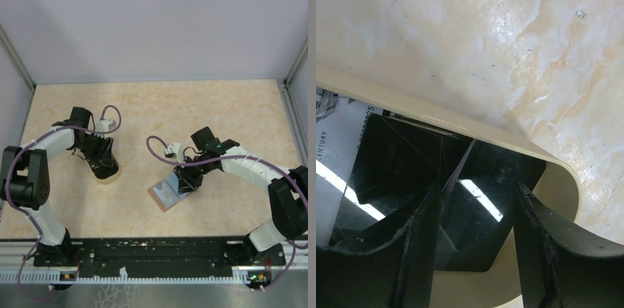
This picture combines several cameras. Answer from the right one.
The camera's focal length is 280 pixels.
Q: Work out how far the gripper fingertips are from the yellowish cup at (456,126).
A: 0.046 m
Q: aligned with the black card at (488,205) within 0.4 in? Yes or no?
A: no
